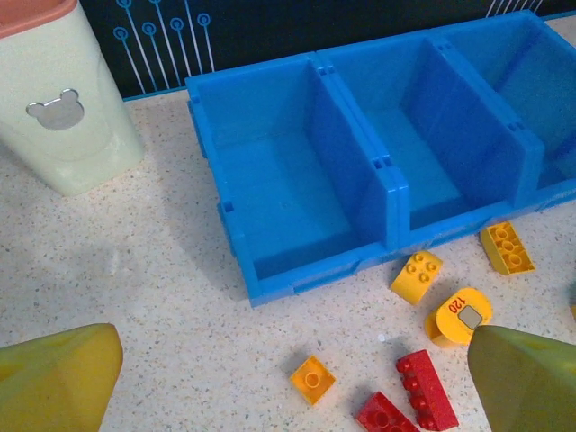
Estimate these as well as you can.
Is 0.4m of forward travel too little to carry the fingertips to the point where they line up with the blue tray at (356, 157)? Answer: No
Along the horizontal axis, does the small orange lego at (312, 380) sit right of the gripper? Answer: Yes
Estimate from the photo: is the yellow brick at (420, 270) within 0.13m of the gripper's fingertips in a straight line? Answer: No
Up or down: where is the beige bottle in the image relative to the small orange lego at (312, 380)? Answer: Up
